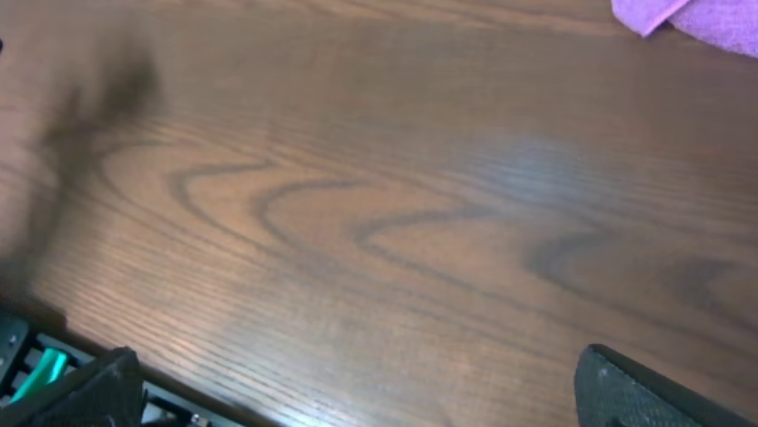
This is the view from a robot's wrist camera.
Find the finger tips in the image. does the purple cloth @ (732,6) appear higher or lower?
The purple cloth @ (732,6) is higher in the image.
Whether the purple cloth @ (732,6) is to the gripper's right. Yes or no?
yes
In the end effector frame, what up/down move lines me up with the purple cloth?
Moving 7.6 cm up aligns it.
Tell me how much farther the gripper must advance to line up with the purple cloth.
Close to 29.7 cm.
